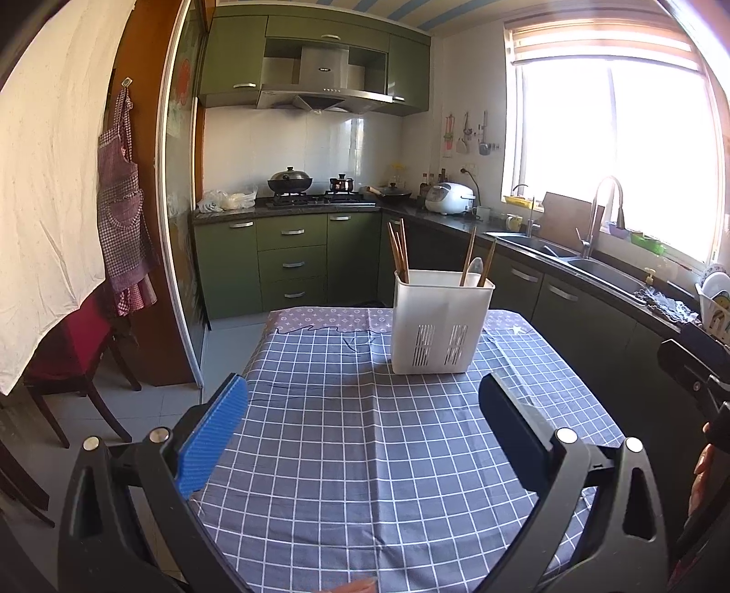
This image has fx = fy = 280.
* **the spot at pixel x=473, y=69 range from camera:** 141.0cm
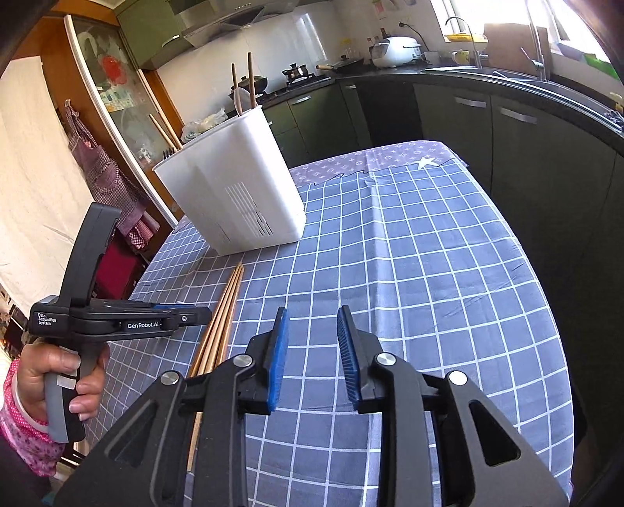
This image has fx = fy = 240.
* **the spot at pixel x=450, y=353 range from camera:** 13.8cm
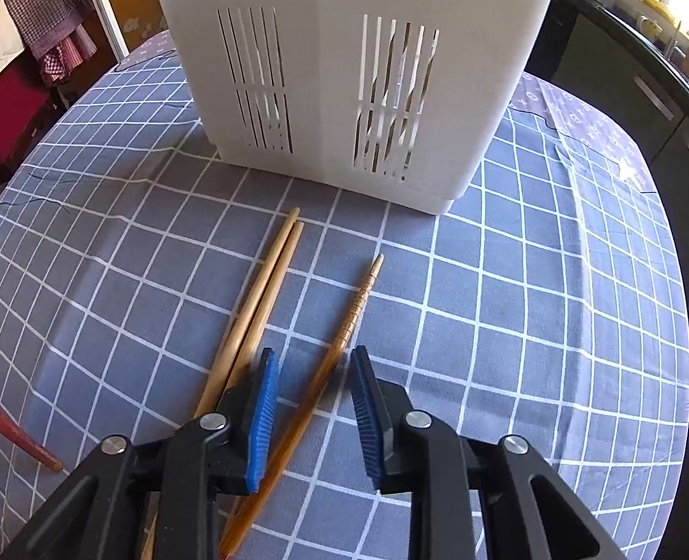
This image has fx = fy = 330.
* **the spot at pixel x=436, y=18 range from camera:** 7.0cm
